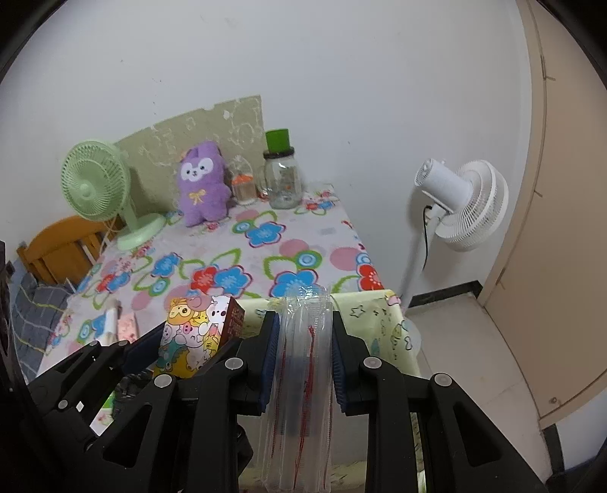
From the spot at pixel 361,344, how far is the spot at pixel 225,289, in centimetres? It's about 30.3 cm.
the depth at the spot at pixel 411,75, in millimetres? It's 457 mm away.
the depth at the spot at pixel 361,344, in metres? Approximately 0.092 m.
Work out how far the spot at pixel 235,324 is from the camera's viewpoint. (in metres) The depth is 0.144 m.
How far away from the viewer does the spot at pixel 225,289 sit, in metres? Estimated at 0.357 m.
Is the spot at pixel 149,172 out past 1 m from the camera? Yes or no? no
